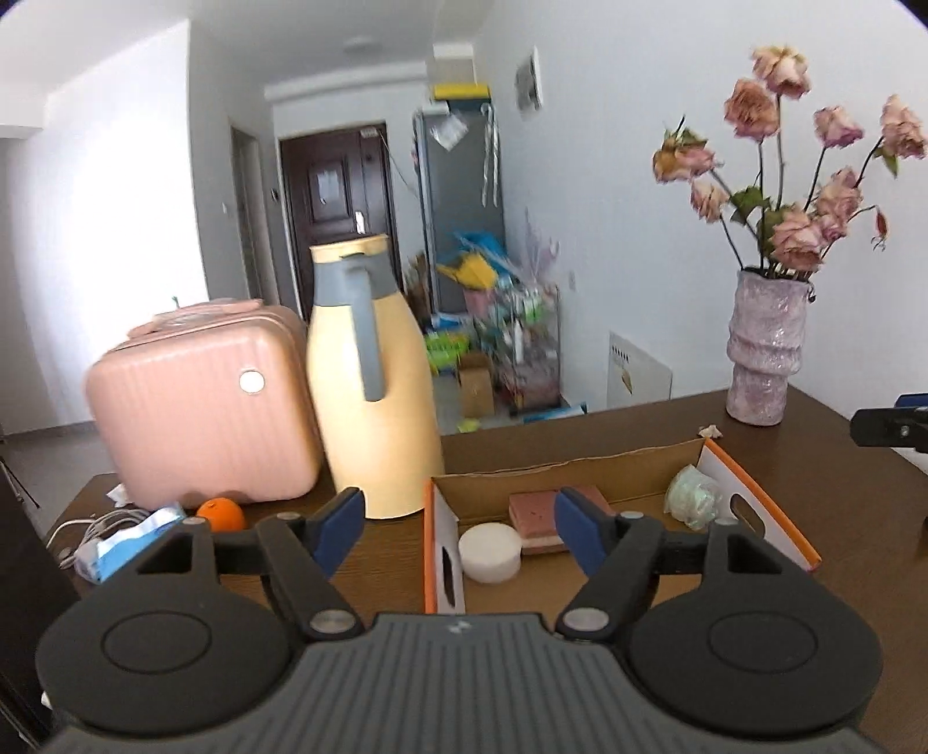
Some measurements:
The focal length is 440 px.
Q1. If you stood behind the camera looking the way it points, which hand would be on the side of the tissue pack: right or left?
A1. left

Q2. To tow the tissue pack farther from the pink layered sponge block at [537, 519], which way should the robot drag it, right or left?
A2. left

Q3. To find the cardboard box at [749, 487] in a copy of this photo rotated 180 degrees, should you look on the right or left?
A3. left

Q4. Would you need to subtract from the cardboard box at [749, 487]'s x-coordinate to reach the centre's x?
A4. yes

